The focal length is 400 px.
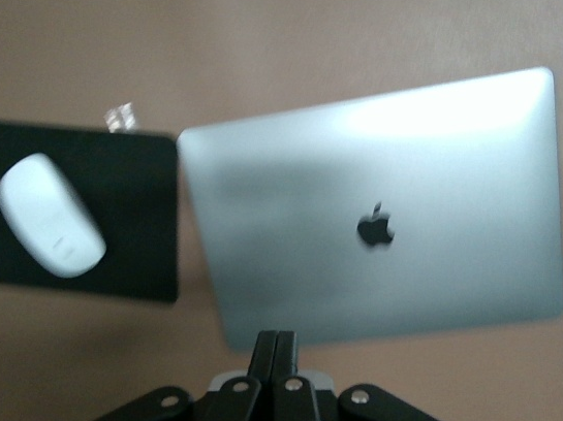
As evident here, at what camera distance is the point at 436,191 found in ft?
1.065

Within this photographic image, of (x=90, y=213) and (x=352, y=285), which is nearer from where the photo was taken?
(x=352, y=285)

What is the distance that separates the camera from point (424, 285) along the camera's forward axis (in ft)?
1.128

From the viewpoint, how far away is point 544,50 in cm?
29.4

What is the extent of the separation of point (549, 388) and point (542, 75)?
0.278 m

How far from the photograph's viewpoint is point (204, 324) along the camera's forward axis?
1.278 feet

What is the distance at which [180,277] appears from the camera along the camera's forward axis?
38.2 centimetres

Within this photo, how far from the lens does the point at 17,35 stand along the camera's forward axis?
351 mm

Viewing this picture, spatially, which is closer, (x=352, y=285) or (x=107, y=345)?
(x=352, y=285)

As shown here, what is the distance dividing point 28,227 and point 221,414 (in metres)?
0.339

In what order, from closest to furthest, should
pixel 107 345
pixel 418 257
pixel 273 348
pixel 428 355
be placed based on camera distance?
1. pixel 273 348
2. pixel 418 257
3. pixel 428 355
4. pixel 107 345

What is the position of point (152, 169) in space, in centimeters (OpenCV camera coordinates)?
(-11.4, -3.6, 36.1)

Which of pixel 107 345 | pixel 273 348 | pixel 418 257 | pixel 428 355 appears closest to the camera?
pixel 273 348

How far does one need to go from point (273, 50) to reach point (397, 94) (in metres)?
0.107

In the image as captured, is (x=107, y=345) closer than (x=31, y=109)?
No

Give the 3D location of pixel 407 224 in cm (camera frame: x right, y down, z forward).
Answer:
(10.7, 1.2, 33.4)

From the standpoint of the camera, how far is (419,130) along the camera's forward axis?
12.47 inches

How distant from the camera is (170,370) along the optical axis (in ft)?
1.333

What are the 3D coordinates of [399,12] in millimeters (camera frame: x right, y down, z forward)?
(92, -155, 304)

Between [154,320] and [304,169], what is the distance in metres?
0.209

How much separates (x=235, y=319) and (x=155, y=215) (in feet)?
0.397

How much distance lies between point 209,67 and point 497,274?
0.301m

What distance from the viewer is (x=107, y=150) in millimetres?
363
